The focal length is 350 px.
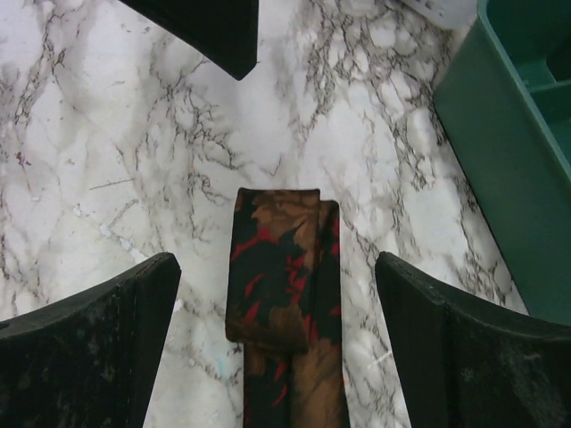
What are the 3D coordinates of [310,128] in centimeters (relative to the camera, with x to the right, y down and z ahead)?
(1.6, -6.5, 25.9)

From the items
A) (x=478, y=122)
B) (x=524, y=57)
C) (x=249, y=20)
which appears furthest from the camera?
(x=524, y=57)

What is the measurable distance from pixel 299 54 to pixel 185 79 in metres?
0.092

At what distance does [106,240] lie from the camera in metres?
0.230

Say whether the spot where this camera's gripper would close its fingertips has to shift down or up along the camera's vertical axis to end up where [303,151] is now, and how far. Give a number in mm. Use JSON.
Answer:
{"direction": "up", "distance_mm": 67}

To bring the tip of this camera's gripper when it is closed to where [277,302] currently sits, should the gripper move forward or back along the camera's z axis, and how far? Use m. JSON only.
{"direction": "forward", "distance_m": 0.028}

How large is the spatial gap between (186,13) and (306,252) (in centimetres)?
11.9

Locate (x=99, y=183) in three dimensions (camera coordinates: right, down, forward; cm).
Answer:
(-13.1, -2.3, 24.1)

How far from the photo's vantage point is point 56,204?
23.5 cm

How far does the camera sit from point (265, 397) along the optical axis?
19.7 centimetres

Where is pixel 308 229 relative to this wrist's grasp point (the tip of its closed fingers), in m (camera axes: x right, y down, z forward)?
(0.017, -0.012, 0.040)

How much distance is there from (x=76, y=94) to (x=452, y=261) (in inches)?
11.75

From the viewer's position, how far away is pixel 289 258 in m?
0.183

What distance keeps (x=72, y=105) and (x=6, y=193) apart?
0.254ft

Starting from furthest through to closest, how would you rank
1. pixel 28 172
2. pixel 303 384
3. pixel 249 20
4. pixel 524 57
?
pixel 524 57, pixel 28 172, pixel 303 384, pixel 249 20

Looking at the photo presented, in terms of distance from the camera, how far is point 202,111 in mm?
260

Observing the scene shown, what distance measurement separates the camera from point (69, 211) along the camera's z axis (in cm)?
23.4

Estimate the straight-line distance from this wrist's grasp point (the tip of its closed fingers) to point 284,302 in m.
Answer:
0.036

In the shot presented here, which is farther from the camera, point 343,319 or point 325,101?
point 325,101

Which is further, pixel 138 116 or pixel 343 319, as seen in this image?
pixel 138 116

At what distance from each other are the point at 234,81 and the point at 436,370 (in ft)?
0.801

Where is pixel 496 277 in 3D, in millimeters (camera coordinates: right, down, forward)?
(140, 41, 233)

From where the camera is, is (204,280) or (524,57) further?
(524,57)

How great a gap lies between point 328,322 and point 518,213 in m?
0.130

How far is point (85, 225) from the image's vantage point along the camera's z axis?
0.232m

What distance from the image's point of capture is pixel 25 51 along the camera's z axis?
270 millimetres

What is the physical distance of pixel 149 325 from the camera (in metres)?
0.117
